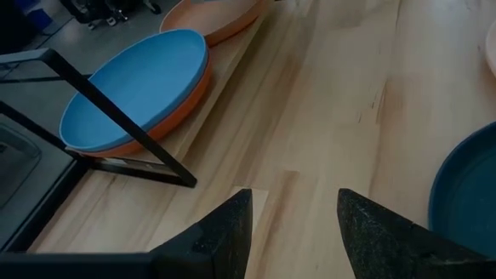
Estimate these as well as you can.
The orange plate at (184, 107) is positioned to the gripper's left.
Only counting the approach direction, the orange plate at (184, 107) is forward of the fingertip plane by 18.8 cm.
